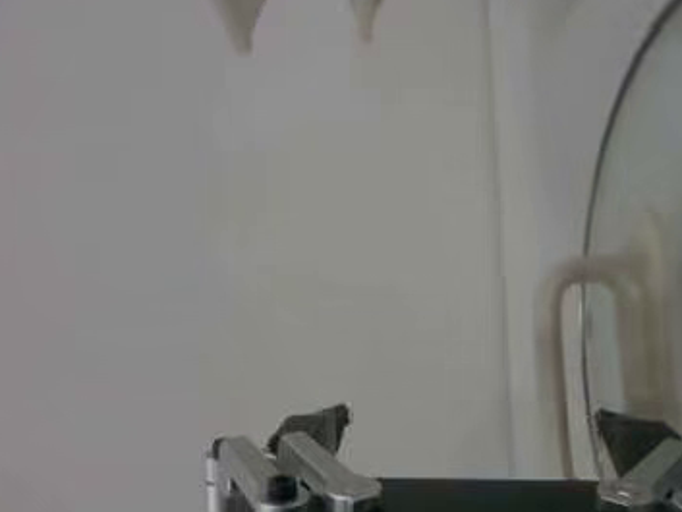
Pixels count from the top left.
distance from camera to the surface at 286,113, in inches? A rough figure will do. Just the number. 24
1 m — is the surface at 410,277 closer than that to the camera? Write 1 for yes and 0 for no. 1
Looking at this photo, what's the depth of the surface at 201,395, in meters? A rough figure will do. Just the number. 0.62
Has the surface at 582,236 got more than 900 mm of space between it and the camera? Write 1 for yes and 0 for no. 0
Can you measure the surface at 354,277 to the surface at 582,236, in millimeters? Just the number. 265
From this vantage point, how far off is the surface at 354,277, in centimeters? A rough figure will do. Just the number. 61
